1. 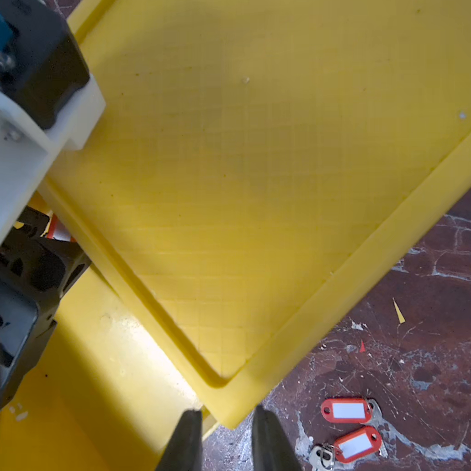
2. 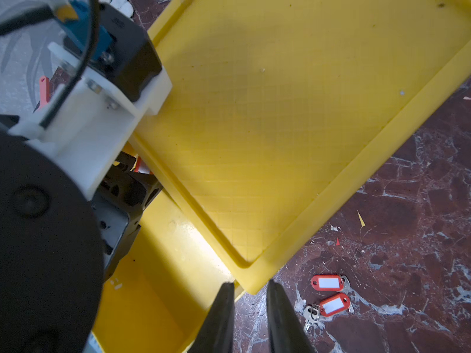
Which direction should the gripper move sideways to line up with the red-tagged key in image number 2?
right

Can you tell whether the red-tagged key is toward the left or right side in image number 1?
right

